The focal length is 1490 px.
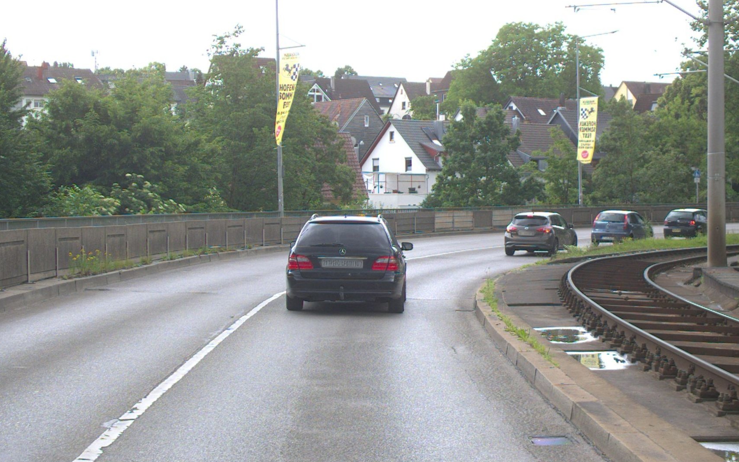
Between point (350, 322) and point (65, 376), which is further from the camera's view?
point (350, 322)

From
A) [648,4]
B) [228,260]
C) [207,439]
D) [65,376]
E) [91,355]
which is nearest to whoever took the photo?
[207,439]

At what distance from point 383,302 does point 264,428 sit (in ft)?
35.9

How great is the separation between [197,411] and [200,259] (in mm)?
25987

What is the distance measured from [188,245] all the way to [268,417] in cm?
2724

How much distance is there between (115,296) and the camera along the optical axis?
25.4 meters

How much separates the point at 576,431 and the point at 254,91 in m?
54.2

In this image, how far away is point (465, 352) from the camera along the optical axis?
655 inches

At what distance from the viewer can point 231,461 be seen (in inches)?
361

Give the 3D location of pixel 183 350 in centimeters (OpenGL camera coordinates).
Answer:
(-205, -130, -1636)

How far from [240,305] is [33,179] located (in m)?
26.8

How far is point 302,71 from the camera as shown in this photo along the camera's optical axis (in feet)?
178

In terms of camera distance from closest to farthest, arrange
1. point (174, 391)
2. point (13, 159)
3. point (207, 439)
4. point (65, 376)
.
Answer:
1. point (207, 439)
2. point (174, 391)
3. point (65, 376)
4. point (13, 159)

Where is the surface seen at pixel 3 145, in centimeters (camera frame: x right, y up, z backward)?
(-1181, 275, -4795)

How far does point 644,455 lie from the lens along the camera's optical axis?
8.71 meters

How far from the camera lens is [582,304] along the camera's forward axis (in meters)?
21.9

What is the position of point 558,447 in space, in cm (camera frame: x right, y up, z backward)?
(128, -146, -1013)

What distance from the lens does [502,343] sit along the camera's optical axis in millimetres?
17712

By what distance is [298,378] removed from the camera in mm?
13753

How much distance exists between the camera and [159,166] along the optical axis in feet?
179

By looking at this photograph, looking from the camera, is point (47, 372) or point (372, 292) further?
point (372, 292)

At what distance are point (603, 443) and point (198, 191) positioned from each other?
160ft

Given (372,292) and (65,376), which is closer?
(65,376)
